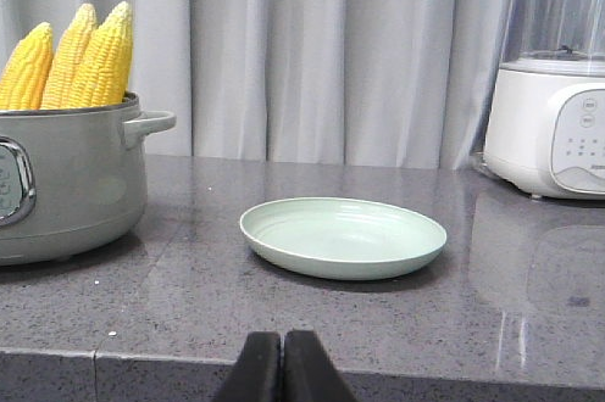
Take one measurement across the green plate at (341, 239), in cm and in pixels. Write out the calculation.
Physical size ≈ 18.0 cm
Endpoints: (245, 239), (447, 239)
Size in the image = 447 − 245 = 202 px
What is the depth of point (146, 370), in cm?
38.8
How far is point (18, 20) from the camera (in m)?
0.94
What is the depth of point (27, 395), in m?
0.40
